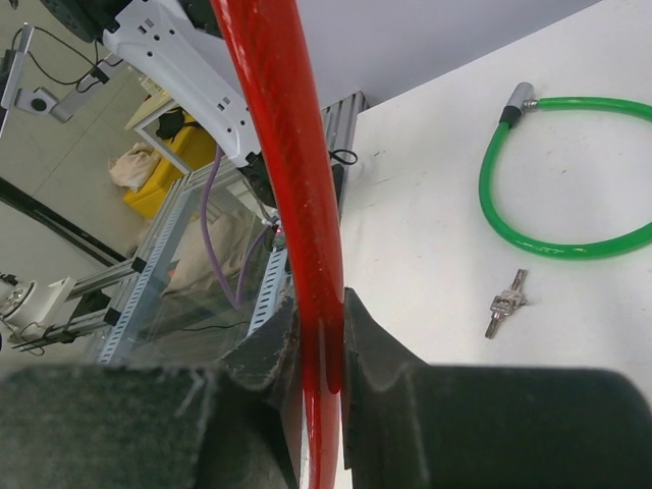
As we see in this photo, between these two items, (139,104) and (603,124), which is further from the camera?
(139,104)

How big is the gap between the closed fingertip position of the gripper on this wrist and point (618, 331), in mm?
265

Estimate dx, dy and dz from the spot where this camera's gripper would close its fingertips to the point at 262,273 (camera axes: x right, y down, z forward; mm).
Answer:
(-96, 22, 446)

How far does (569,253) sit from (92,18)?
49.0cm

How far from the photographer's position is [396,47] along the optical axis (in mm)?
686

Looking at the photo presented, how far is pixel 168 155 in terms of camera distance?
2466 mm

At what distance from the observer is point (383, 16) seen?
2.135ft

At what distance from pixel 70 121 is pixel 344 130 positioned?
8.136ft

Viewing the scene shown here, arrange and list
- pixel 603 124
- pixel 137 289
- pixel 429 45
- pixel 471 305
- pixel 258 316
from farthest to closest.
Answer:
pixel 137 289, pixel 429 45, pixel 258 316, pixel 603 124, pixel 471 305

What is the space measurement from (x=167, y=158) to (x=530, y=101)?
2.40m

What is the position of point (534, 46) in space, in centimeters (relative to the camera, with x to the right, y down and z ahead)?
(28.8, -28.0, 54.7)

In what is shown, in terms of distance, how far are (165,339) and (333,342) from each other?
0.70 metres

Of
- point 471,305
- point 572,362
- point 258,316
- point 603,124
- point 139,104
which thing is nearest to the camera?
point 572,362

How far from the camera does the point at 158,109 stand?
2.05 metres

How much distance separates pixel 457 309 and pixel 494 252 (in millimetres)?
69

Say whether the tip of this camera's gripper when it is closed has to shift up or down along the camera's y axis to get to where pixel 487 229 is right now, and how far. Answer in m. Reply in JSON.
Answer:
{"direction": "up", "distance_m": 0.036}

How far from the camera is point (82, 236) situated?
242.7 centimetres

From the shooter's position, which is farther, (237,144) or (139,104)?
(139,104)

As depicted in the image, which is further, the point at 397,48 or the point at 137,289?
the point at 137,289

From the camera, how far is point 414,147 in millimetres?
562

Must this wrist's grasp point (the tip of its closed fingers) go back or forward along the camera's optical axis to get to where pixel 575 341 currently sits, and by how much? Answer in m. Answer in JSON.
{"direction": "forward", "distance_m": 0.155}

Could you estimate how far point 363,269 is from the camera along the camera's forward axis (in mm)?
476

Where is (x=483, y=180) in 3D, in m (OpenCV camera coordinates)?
(0.174, -0.074, 0.440)

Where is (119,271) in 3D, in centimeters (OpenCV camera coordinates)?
(-45.1, 5.3, 85.6)

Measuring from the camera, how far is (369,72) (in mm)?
731

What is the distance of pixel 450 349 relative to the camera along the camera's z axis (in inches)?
14.03

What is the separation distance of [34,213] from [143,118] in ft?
2.87
